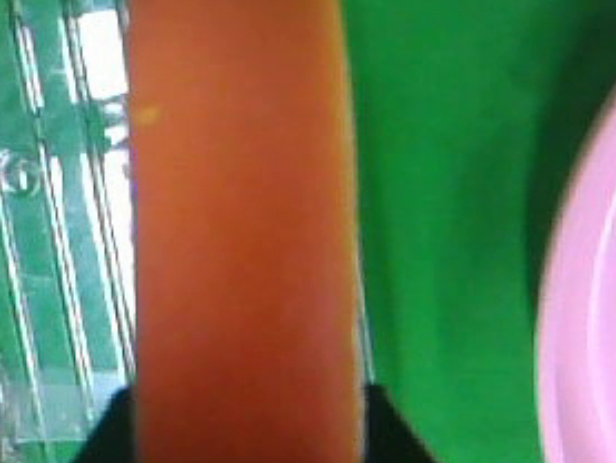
The spot at pixel column 612, row 159 and the orange crust @ column 241, row 250: which one is nearer to the camera? Answer in JSON. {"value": "orange crust @ column 241, row 250"}
Quick one: depth of the spot at pixel column 23, row 123 in millimeters? Answer in JSON. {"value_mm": 227}
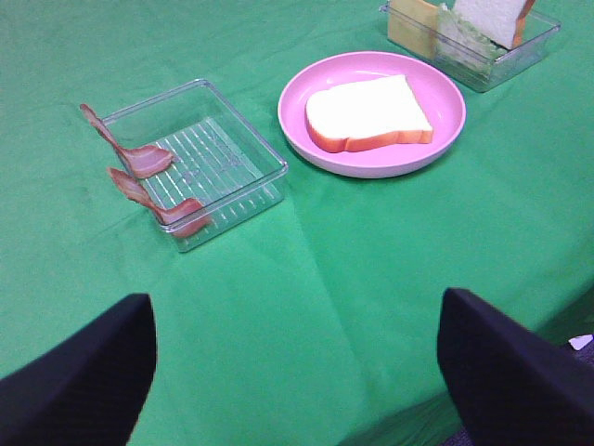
The plate @ column 445, row 121 and the spot at pixel column 558, row 413: which one is nearer to the camera? Answer in JSON. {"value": "spot at pixel column 558, row 413"}
Quick one: depth of the bacon tray @ column 241, row 139 in millimeters? Answer in JSON. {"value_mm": 519}
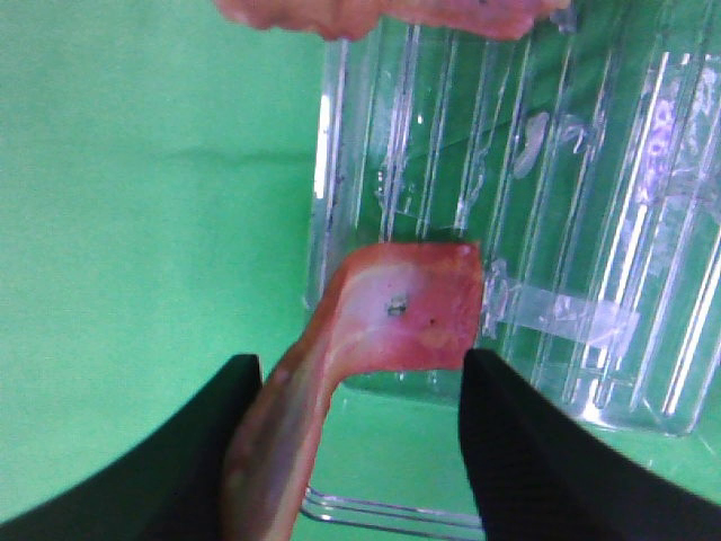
The spot at pixel column 356, row 20 and the bent reddish-brown bacon strip @ column 394, row 317: which one is nearer to the camera? Answer in JSON. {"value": "spot at pixel column 356, row 20"}
Quick one: depth of the spot at pixel column 119, row 397 in millimeters? Answer in JSON. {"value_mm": 200}
